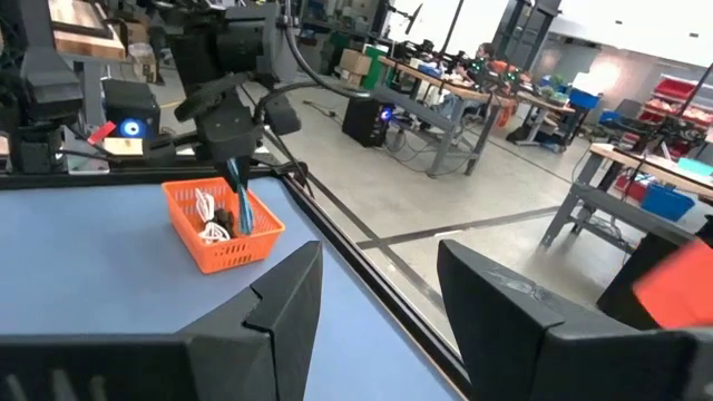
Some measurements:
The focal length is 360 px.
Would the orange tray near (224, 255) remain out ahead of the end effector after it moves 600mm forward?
No.

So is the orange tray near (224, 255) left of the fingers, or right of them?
Left.

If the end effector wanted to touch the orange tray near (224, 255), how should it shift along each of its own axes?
Left: 171mm, down: 168mm and forward: 293mm.

